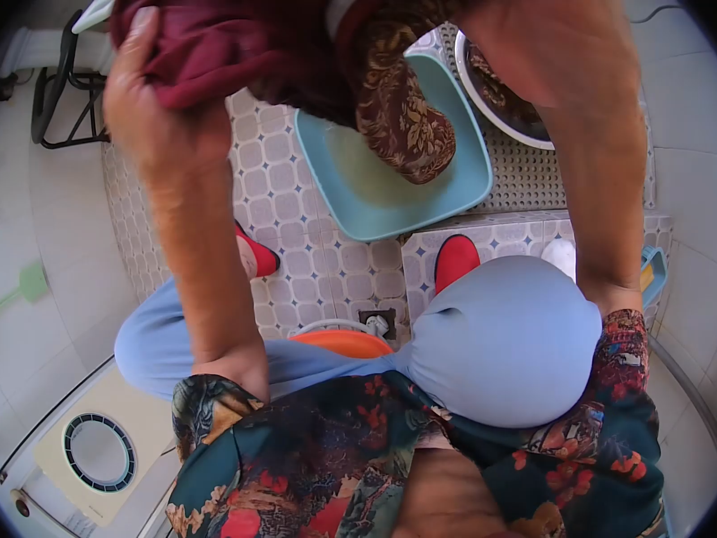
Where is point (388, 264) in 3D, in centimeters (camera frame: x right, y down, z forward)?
(7.2, -1.1, 66.4)

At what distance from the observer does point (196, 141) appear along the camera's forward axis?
0.117 metres

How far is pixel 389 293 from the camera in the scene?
2.258 feet

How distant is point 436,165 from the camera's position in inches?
17.30

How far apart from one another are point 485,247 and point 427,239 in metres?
0.120

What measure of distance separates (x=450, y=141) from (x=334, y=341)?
0.433m

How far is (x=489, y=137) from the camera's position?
0.510m

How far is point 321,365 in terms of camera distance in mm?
421

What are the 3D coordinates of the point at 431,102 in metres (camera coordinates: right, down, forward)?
(0.152, -0.349, 0.485)

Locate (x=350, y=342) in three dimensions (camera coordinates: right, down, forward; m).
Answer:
(-0.016, 0.144, 0.530)

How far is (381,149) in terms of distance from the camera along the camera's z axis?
0.729 feet

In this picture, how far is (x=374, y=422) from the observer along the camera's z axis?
0.749 ft

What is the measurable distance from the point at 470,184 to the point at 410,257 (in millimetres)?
186

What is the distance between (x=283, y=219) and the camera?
66.6cm

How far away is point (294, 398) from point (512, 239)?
0.474 metres

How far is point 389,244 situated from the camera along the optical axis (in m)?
0.649
